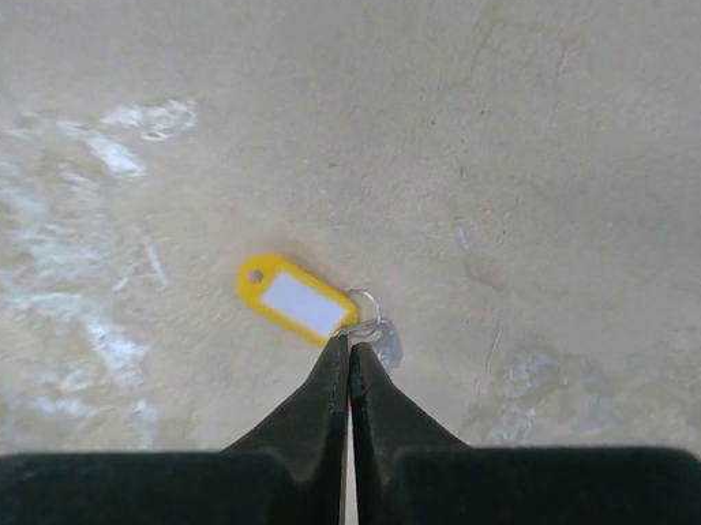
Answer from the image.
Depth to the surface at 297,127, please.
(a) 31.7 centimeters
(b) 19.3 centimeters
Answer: b
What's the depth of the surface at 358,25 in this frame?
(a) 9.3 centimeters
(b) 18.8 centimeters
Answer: b
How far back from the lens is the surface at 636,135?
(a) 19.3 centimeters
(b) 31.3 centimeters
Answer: a
